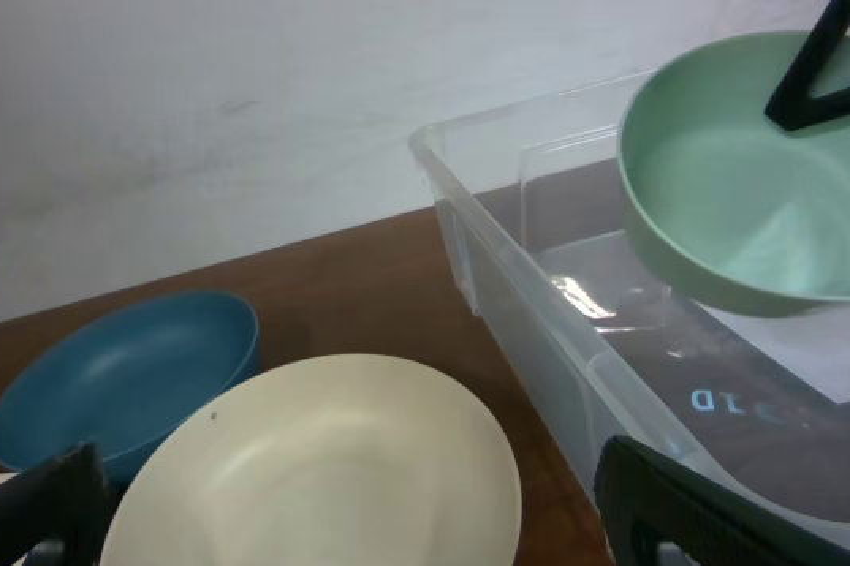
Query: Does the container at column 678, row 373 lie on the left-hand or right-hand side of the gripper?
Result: right
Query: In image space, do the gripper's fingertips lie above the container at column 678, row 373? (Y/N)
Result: N
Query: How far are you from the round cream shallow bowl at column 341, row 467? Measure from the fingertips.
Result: ~23.1 cm
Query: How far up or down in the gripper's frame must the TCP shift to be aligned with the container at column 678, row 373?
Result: 11.5 cm down
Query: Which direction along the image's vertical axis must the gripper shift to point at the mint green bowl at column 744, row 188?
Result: up
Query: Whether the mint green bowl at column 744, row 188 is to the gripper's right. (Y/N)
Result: Y
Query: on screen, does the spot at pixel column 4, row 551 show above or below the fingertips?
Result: below
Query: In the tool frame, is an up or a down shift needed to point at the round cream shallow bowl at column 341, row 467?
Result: down
